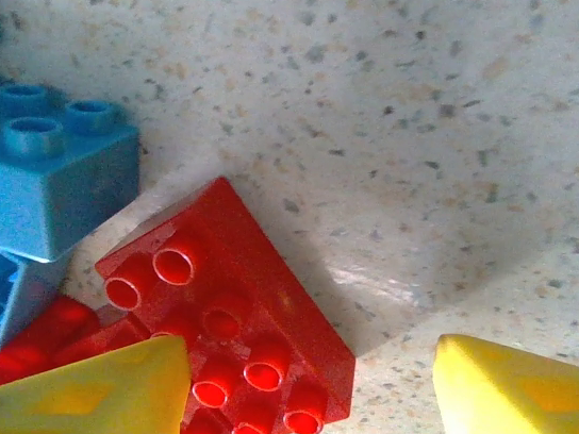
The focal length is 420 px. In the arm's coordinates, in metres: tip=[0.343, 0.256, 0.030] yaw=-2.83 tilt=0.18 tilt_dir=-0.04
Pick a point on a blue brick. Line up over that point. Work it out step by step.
Blue brick: pixel (49, 170)
Spot straight below the gripper: (314, 341)
Offset right in the image ≈ -0.045 m
Offset up in the image ≈ 0.046 m
Image right, in the arm's axes = (cos(yaw), sin(yaw)) = (cos(-2.83), sin(-2.83)) = (-0.952, -0.307)
Image up, in the arm's axes = (-sin(yaw), cos(yaw)) = (0.307, -0.952)
Move = offset right × image right + offset up × image up = -0.045 × (-0.952, -0.307) + 0.046 × (0.307, -0.952) = (0.057, -0.030) m
New position = tip + move = (0.343, 0.256) + (0.057, -0.030) = (0.400, 0.226) m
Distance to move = √(0.057² + (-0.030)²) = 0.064 m
Lined up already (within 0.02 m)? 0.064 ≥ 0.02, so no
